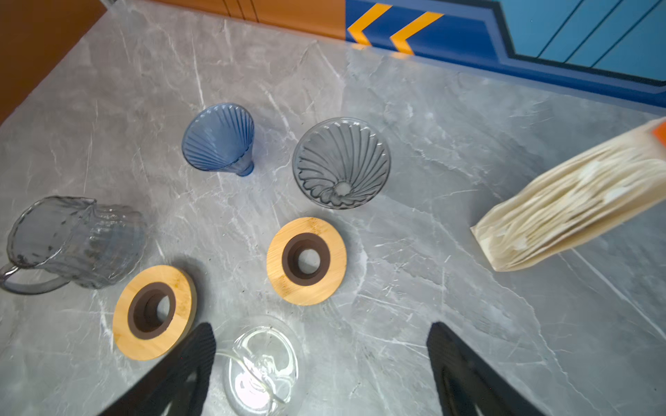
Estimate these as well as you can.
gripper advance to level with the orange pack at pixel 577,201: 124 mm
the orange pack at pixel 577,201 sideways distance from gripper: 229 mm right
